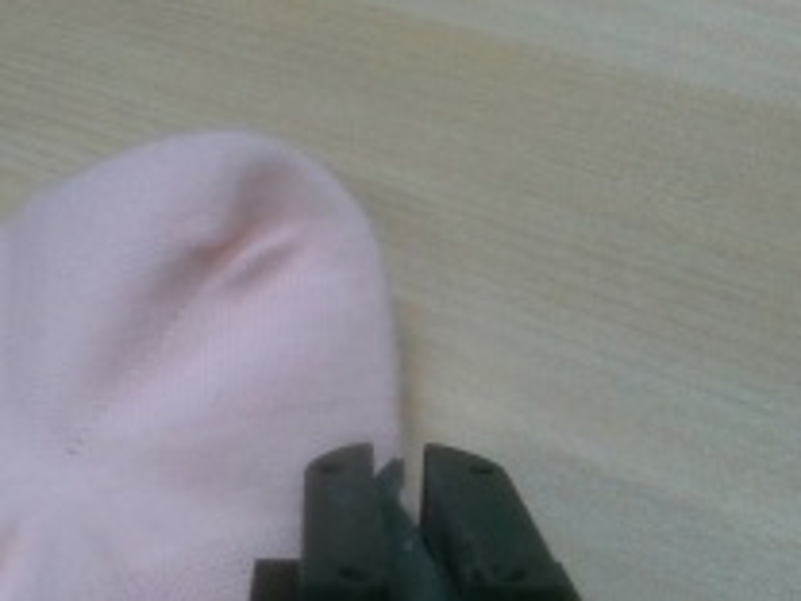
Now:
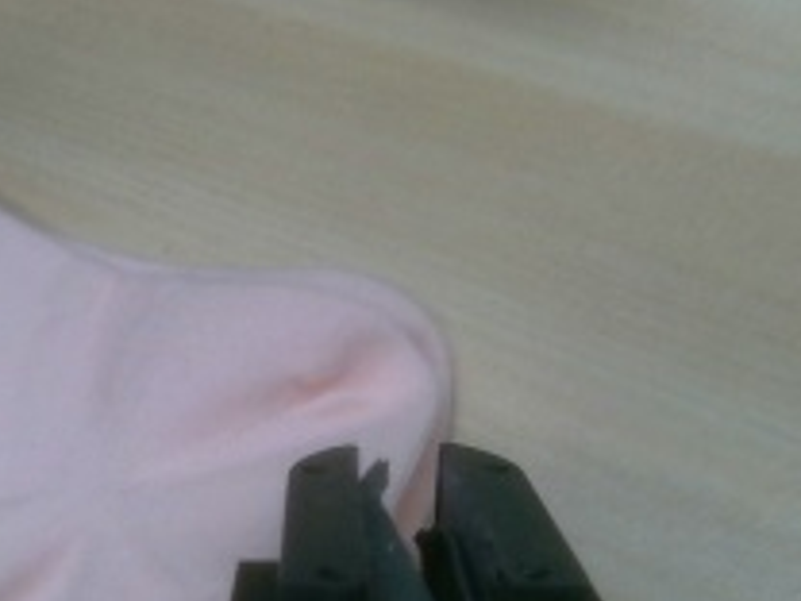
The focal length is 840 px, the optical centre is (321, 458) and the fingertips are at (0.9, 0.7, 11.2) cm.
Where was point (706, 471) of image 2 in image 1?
[668, 450]
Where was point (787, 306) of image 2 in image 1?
[747, 261]
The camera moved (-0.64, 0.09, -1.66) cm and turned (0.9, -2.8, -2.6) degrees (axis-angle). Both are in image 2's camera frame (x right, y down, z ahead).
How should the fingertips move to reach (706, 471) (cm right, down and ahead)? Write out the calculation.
Match in image 1: (668, 450)
Lens distortion: small, but there's too little parallax to triangulate reliably
Estimated depth ≈ 12.9 cm
Right of the camera = (x − centre x) × depth / focal length = (706 − 321) × 12.9 / 840 = 5.9 cm
Down from the camera = (y − centre y) × depth / focal length = (471 − 458) × 12.9 / 840 = 0.2 cm
From the fingertips = (right, down, depth) − fingertips = (5.9, 0.2, 12.9) − (0.9, 0.7, 11.2) = (5.0, -0.5, 1.7) cm
Between the fingers? no
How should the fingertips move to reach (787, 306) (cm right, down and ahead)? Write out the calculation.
Match in image 1: (747, 261)
Lens distortion: small
Without the rotation = (747, 261) rotated by (-0.9, 2.8, 2.6) degrees = (807, 291)
Shift in x = 807 − 787 = 20 px
Pixels from centre = 807 − 321 = 486 px
Depth = (focal length × move right − pixels from centre × move ahead) / shift = (840 × (-0.64) − 486 × (-1.66)) / 20 = (-537.6 − (-806.76)) / 20 = 269.16 / 20 = 13.5 cm
Right of the camera = (x − centre x) × depth / focal length = (787 − 321) × 13.5 / 840 = 7.5 cm
Down from the camera = (y − centre y) × depth / focal length = (306 − 458) × 13.5 / 840 = -2.4 cm
From the fingertips = (right, down, depth) − fingertips = (7.5, -2.4, 13.5) − (0.9, 0.7, 11.2) = (6.6, -3.1, 2.3) cm
Between the fingers? no
